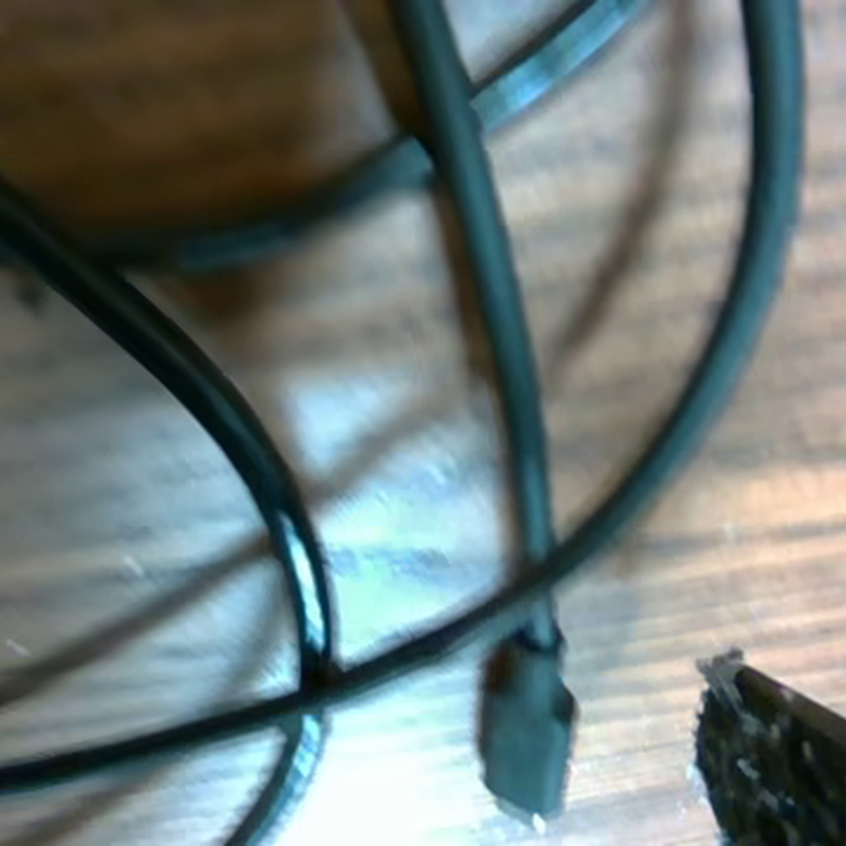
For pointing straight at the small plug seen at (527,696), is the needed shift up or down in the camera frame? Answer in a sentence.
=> Pointing the TCP at the small plug seen at (527,696) means moving it in the image down.
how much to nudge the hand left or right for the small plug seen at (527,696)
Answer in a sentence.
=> To be in line with the small plug seen at (527,696), the fingertips should slide 29 mm right.
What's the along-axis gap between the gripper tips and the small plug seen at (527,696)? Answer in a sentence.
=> To be level with the small plug seen at (527,696), the gripper must still advance 12 mm.
